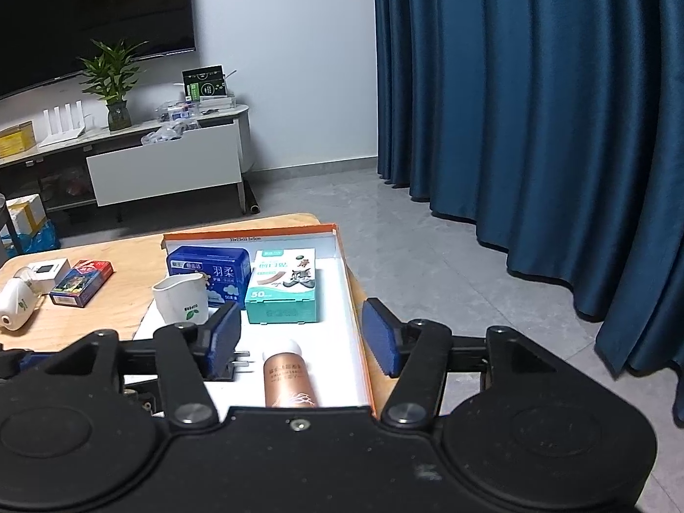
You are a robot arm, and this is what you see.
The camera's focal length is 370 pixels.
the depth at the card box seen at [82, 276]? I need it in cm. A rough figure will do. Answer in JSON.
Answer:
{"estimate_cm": 41}
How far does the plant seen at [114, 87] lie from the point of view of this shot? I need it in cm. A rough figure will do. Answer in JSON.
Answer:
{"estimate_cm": 128}
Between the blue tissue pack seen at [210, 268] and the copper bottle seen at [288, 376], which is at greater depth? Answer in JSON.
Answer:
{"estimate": "blue tissue pack"}
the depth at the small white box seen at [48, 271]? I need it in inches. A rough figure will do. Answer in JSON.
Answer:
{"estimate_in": 16}
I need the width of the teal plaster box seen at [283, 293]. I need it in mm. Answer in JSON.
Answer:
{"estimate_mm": 64}
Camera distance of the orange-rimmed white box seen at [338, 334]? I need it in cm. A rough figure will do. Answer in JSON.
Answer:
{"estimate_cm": 32}
